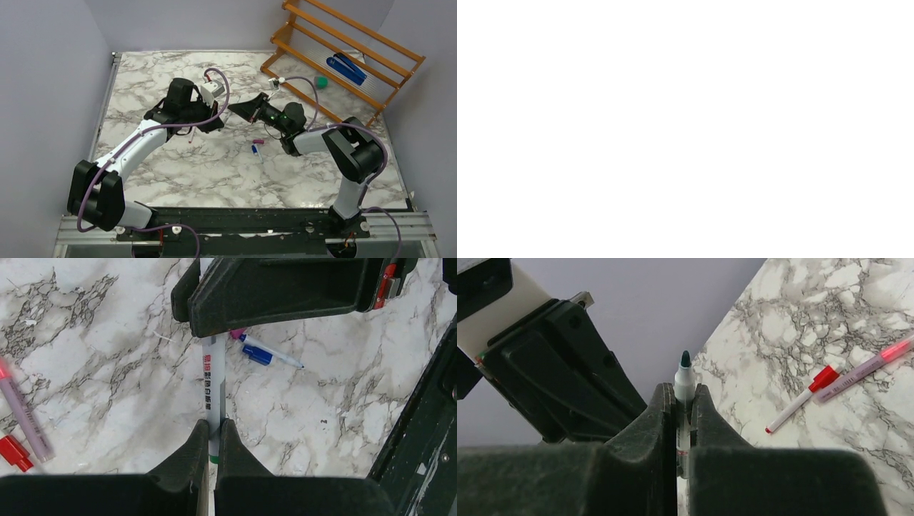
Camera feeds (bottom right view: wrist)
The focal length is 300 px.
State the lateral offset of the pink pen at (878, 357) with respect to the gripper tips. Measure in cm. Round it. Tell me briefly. Should be 18 cm right.
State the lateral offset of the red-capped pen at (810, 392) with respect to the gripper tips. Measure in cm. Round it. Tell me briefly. Should be 13 cm right.
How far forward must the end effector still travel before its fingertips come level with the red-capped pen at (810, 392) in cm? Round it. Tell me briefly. Looks like 10 cm.
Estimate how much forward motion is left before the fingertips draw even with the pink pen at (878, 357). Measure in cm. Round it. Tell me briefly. Looks like 9 cm.
